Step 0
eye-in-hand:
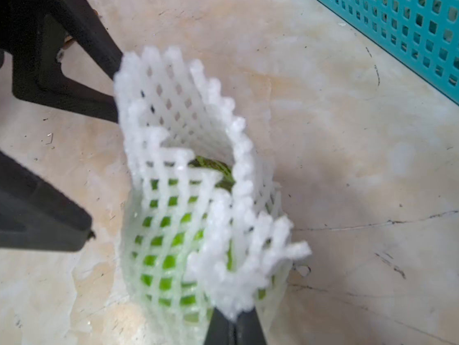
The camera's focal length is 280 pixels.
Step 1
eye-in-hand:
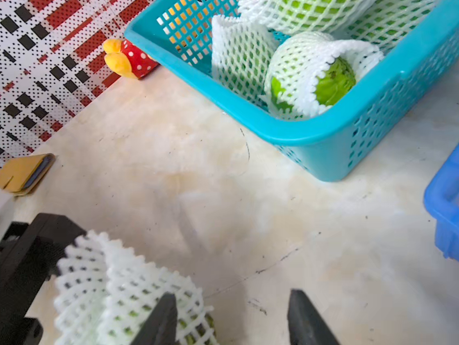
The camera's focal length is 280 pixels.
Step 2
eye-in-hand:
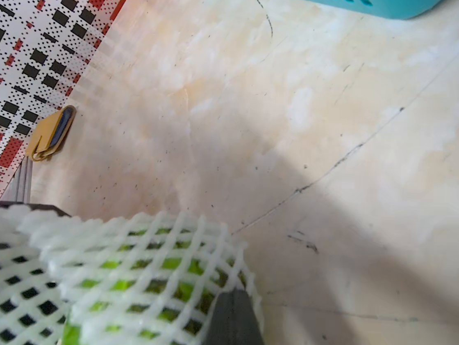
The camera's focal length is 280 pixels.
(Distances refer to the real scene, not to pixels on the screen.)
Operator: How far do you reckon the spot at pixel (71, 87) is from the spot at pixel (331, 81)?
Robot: About 58 centimeters
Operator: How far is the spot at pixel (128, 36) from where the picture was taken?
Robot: About 39 centimeters
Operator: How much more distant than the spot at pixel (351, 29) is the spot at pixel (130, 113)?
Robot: About 15 centimeters
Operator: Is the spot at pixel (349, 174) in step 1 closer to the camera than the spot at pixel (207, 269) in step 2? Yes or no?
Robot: No
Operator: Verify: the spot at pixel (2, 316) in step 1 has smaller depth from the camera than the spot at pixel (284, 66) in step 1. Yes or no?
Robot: Yes
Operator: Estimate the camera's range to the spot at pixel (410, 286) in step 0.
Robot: About 14 centimeters
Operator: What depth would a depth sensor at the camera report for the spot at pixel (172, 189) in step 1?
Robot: About 31 centimeters
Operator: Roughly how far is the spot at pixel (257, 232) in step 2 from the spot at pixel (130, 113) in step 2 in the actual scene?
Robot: About 21 centimeters
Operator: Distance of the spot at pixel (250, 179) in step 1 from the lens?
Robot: About 27 centimeters
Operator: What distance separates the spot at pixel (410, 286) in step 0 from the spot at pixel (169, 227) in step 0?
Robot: About 12 centimeters
